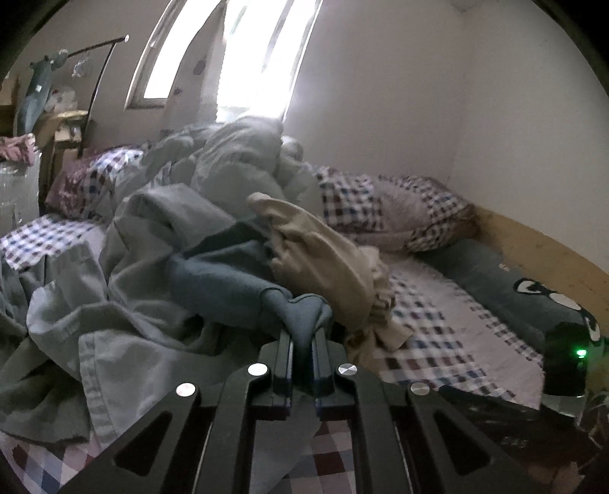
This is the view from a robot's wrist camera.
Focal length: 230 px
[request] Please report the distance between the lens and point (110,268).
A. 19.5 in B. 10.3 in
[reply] B. 10.3 in
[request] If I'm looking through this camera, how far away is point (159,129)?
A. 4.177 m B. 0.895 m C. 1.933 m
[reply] B. 0.895 m
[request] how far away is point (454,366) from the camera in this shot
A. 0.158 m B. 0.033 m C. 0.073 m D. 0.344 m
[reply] D. 0.344 m
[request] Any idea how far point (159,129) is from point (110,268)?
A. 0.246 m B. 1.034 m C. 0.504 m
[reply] B. 1.034 m
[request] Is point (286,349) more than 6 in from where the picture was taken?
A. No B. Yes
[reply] A. No
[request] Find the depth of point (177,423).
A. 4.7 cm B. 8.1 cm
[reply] A. 4.7 cm
